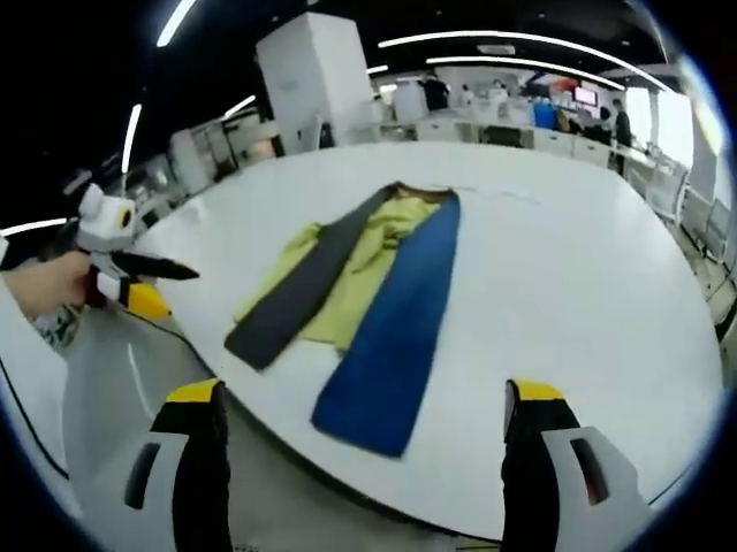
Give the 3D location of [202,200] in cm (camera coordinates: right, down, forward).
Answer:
(-99.9, -47.2, 121.6)

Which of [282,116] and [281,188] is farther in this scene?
[282,116]

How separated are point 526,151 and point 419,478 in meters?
1.115

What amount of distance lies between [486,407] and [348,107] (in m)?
3.313

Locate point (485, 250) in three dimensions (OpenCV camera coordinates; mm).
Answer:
(175, -39, 323)

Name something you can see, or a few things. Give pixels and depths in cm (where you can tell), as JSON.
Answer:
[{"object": "blue panel", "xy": [397, 316], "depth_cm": 24.1}, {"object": "collar", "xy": [415, 188]}, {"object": "dark grey panel", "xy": [305, 282], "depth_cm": 33.3}]

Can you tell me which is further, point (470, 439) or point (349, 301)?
point (349, 301)

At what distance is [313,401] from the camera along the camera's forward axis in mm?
202

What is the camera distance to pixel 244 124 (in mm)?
5609

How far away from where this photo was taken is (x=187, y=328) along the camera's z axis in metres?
0.315

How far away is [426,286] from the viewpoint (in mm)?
267

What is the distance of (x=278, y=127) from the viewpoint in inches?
114.19

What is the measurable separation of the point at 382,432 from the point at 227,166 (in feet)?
25.392

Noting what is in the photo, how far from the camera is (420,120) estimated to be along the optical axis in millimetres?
2037

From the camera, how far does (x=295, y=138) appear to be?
114.25 inches

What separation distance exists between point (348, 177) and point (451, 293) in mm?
587

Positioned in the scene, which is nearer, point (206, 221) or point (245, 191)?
point (206, 221)

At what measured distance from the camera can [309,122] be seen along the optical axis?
263.4 cm
